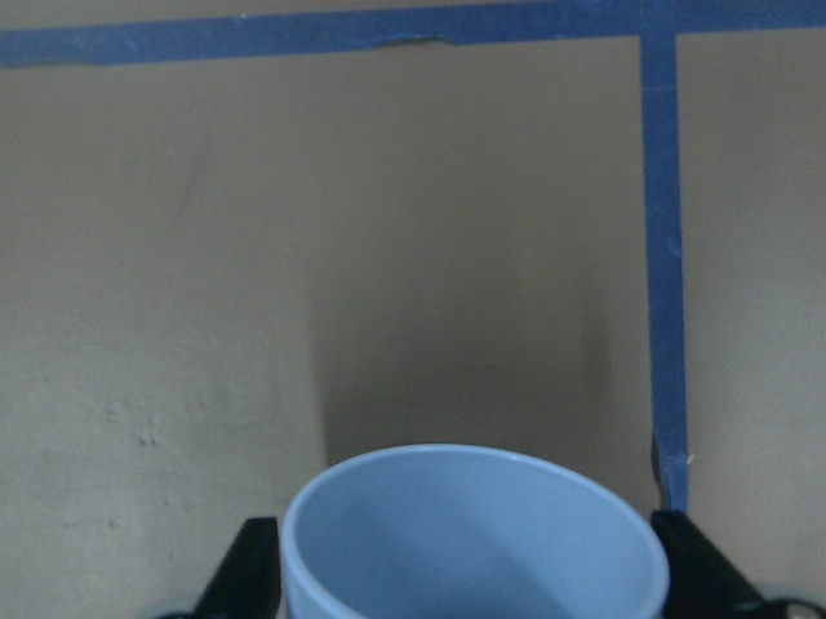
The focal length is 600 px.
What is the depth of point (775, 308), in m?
0.169
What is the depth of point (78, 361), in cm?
15.9
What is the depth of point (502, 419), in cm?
16.8
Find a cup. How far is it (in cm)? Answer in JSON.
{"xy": [417, 531], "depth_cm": 15.1}
